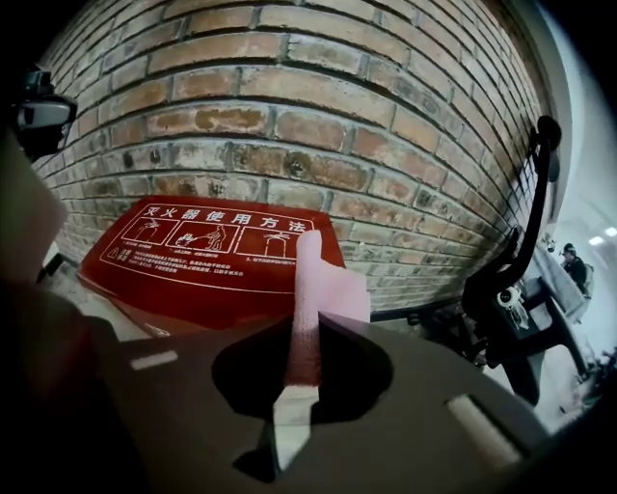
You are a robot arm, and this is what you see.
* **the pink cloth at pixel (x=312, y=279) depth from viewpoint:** 100 mm.
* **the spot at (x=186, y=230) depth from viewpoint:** 152 mm.
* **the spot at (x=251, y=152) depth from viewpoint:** 201 mm.
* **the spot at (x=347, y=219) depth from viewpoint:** 296 mm.
